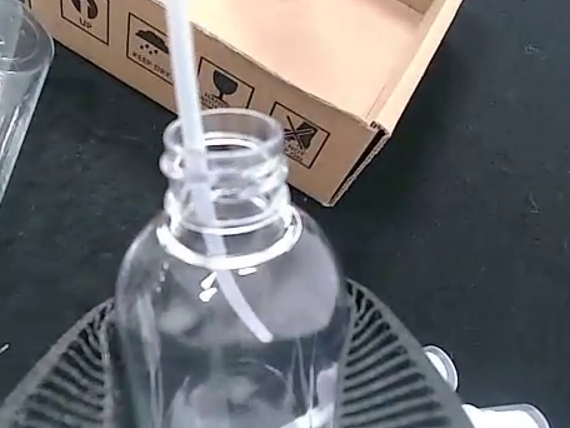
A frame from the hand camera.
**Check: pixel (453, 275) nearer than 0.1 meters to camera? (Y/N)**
N

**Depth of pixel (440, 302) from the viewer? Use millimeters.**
Close to 227 millimeters.

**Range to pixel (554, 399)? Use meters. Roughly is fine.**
Pixel (554, 399) sits about 0.22 meters away.

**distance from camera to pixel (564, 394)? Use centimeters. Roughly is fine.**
Around 22 centimeters.

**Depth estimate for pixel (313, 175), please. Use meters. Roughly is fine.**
0.22 meters.

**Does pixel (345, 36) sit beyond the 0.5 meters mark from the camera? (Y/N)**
N

